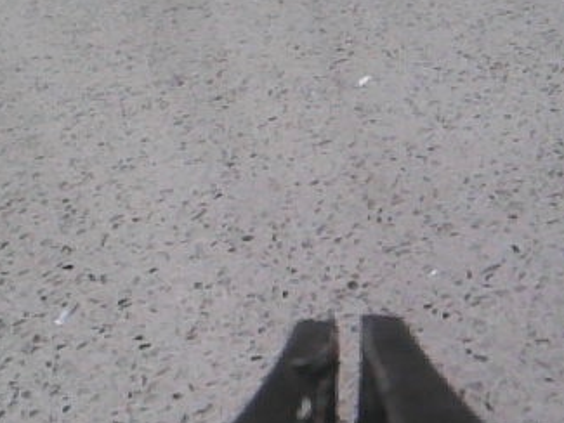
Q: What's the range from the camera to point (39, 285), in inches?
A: I'd estimate 8.9 in.
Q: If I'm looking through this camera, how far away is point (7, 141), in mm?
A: Depth: 291 mm.
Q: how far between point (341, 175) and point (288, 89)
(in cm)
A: roughly 5.6 cm
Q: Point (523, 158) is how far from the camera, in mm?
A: 226 mm, roughly.
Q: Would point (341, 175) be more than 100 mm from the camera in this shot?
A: yep
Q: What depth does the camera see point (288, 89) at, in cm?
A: 28.2 cm or so.
